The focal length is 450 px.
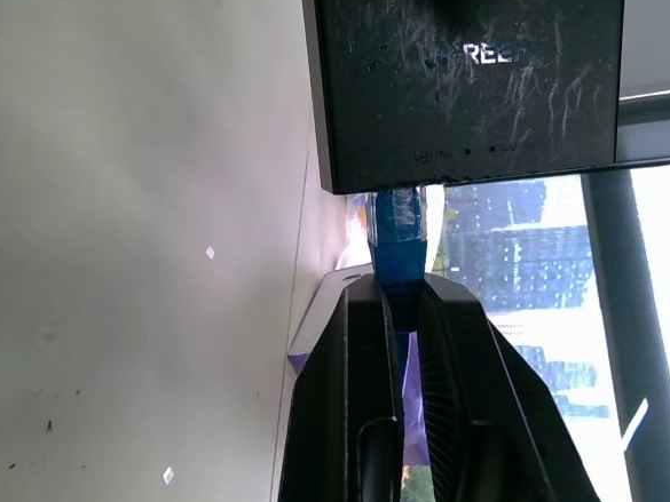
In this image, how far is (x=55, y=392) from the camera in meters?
0.107

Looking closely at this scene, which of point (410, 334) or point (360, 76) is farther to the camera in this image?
point (410, 334)

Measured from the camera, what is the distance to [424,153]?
0.238ft

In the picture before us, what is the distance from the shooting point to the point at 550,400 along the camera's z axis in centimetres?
6.6

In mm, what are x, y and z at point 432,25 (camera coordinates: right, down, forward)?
(15, -35, 70)

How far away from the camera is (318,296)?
0.363m

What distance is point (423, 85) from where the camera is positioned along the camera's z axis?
0.233 feet

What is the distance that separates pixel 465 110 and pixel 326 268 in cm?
33.6

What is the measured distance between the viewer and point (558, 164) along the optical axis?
76 mm

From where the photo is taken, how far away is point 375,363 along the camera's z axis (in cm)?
6.7

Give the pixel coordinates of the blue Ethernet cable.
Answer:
(399,232)

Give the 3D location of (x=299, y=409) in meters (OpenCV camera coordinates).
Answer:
(-0.005, 0.023, 0.064)

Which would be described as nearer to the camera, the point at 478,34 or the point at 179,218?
the point at 478,34

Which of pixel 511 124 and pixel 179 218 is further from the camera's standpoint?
pixel 179 218

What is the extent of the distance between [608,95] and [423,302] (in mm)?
46

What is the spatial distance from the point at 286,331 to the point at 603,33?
0.248 m

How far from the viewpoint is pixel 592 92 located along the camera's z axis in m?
0.073

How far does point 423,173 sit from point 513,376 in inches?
1.35
